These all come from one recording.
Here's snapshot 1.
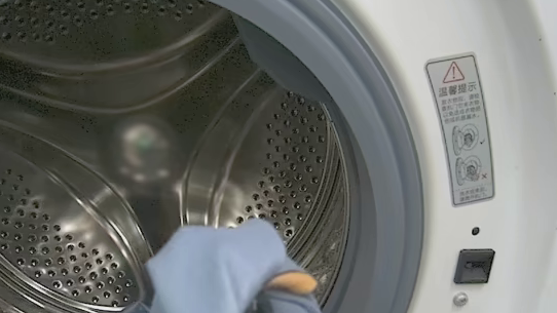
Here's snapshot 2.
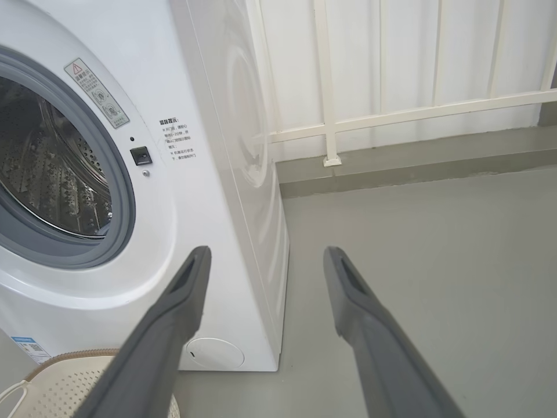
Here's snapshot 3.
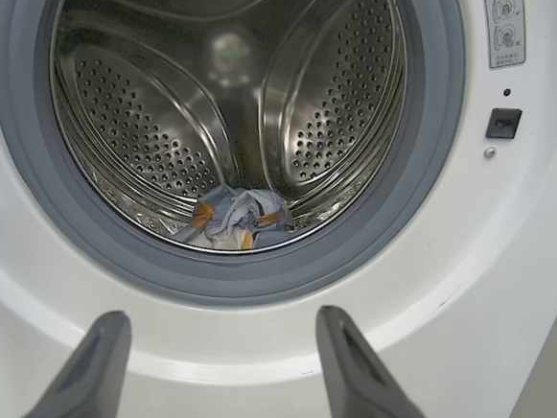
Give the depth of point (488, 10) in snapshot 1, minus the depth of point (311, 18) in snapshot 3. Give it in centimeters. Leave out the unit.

-37.8

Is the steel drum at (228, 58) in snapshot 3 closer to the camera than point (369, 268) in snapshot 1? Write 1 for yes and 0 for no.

0

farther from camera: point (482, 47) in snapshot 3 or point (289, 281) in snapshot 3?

point (289, 281) in snapshot 3

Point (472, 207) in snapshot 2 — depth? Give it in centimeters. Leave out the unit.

84.1

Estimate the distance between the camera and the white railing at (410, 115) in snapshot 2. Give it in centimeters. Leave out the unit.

100.2

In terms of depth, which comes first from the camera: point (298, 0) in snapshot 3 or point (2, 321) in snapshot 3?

point (2, 321) in snapshot 3

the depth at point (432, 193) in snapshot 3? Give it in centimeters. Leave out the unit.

40.6

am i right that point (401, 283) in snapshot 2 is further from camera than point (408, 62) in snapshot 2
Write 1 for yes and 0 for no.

0

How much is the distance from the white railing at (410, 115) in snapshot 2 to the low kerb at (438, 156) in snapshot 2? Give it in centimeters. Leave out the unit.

17.3

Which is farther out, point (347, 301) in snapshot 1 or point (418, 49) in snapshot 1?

point (347, 301) in snapshot 1

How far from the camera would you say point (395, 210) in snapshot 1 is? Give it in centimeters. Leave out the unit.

29.1

